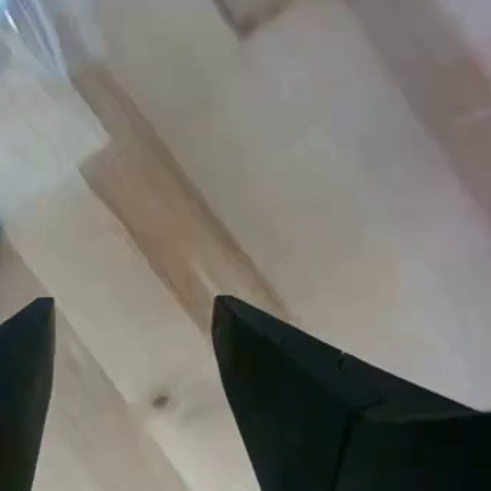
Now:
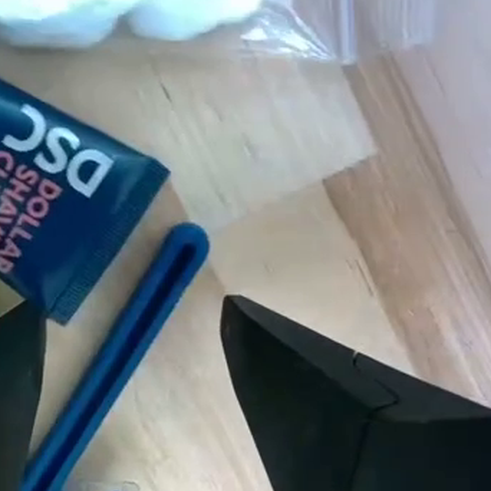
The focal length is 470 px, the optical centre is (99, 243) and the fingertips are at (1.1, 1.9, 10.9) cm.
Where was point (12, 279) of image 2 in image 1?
out of view
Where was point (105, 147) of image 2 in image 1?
out of view
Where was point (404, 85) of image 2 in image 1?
[114, 85]
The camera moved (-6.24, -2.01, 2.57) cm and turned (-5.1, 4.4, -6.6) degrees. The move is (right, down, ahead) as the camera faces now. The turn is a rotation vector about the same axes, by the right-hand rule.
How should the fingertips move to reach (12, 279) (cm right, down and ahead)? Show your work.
In image 1: out of view, so can't triangulate
Depth by eye ≈ 10.4 cm
Right of the camera = (x - centre x) * depth / focal length = (12 - 99) * 10.4 / 470 = -1.9 cm
Down from the camera = (y - centre y) * depth / focal length = (279 - 243) * 10.4 / 470 = 0.8 cm
Offset = (right, down, depth) - fingertips = (-1.9, 0.8, 10.4) - (1.1, 1.9, 10.9) = (-3.0, -1.1, -0.5) cm
Would closing now pinch that exact spot? maybe
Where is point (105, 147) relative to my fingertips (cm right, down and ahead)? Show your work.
In image 1: out of view, so can't triangulate
Depth by eye ≈ 9.9 cm
Right of the camera = (x - centre x) * depth / focal length = (105 - 99) * 9.9 / 470 = 0.1 cm
Down from the camera = (y - centre y) * depth / focal length = (147 - 243) * 9.9 / 470 = -2.0 cm
Offset = (right, down, depth) - fingertips = (0.1, -2.0, 9.9) - (1.1, 1.9, 10.9) = (-1.0, -3.9, -1.0) cm
Would closing now pinch that exact spot? no
